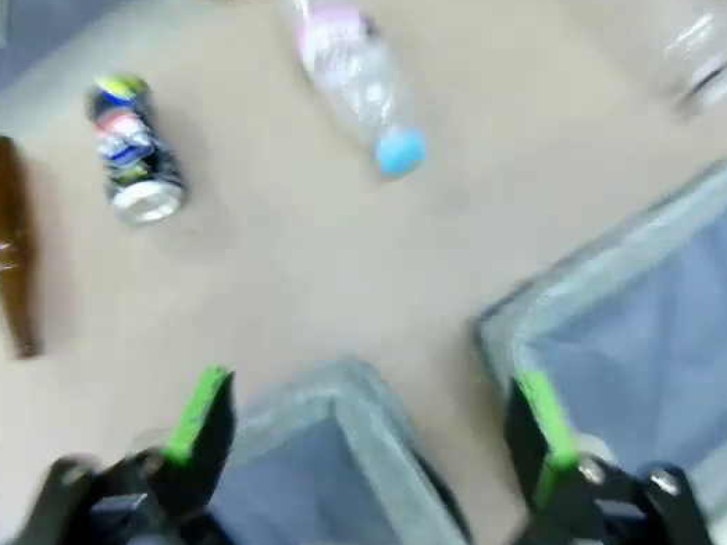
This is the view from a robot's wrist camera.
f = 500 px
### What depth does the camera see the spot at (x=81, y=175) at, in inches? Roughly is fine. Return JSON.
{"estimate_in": 15}

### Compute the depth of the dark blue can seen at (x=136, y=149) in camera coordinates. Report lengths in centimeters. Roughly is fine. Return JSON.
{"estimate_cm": 33}

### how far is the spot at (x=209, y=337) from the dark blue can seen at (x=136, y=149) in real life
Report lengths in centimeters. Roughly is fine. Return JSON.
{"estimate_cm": 15}

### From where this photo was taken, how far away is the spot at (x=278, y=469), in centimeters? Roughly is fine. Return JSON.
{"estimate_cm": 33}

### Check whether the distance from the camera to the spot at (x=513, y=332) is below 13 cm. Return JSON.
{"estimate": false}

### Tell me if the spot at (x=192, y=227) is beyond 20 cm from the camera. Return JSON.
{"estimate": true}

